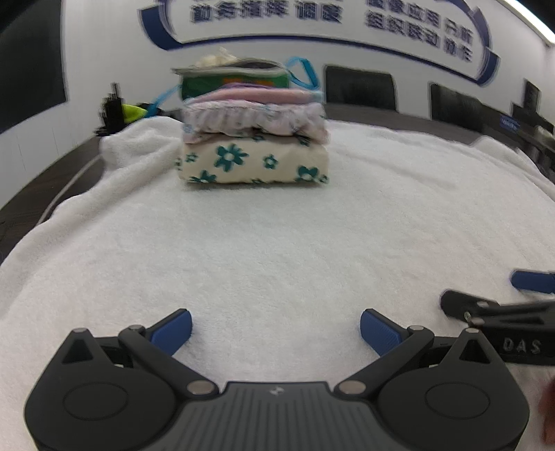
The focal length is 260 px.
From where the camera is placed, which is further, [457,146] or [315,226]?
[457,146]

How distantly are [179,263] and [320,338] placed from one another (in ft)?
0.370

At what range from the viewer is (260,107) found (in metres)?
0.237

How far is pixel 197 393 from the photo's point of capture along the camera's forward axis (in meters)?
0.056

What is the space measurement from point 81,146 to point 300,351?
801 mm

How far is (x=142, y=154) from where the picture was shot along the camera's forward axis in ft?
1.013

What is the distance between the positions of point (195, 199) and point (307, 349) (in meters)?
0.190

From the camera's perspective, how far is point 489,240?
21.0cm

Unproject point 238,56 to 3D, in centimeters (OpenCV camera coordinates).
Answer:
(-36.5, -179.0, 186.0)

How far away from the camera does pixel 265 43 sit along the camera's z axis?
1.795 m

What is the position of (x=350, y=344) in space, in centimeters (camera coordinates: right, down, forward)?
(3.9, 5.1, 13.1)

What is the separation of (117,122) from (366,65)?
241.0cm

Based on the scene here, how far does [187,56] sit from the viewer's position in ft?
5.898

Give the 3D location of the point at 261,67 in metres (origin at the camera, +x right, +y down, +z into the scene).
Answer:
(-0.038, -0.424, 0.486)

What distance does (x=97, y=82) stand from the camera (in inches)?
66.22

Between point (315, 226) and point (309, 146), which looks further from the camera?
point (309, 146)

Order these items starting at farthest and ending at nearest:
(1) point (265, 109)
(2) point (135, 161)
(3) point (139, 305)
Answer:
1. (2) point (135, 161)
2. (1) point (265, 109)
3. (3) point (139, 305)

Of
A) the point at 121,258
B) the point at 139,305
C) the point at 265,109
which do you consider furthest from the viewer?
the point at 265,109

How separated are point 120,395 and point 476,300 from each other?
0.582 feet

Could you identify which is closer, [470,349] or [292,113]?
[470,349]

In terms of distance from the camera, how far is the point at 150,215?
23.1cm

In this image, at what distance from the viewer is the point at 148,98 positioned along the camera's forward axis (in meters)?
1.981

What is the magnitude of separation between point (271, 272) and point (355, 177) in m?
0.187
